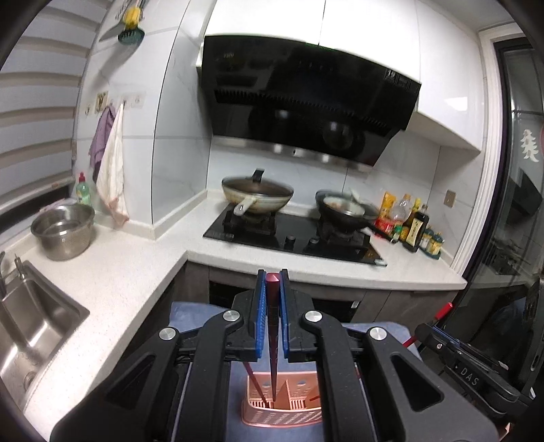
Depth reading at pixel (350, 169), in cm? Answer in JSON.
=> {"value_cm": 112.8}
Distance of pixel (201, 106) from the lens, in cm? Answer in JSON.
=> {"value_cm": 83.1}
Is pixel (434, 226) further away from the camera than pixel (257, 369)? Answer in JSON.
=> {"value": true}
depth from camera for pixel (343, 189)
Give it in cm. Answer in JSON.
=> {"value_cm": 117.1}
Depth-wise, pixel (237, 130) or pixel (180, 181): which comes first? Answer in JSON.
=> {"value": "pixel (180, 181)"}
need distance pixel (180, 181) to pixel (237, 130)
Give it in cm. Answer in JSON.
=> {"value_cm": 39.9}
